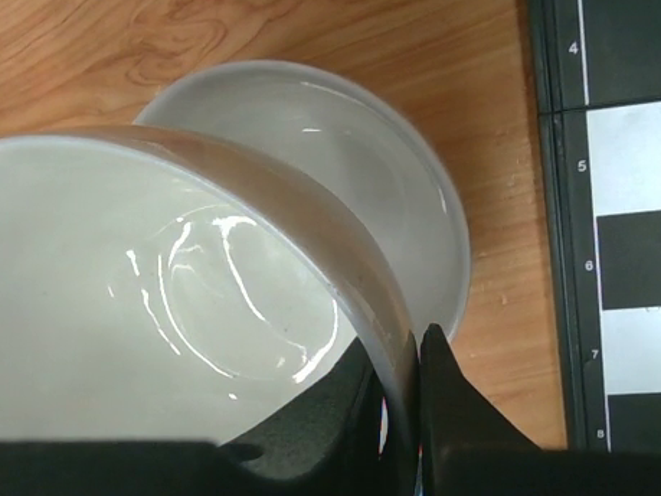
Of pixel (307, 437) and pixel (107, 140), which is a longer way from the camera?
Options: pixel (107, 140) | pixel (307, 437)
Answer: pixel (107, 140)
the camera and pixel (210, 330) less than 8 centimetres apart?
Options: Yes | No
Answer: No
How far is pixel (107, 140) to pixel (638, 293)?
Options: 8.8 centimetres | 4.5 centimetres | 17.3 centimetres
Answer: 17.3 centimetres
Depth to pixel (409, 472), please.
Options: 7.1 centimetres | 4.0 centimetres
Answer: 4.0 centimetres
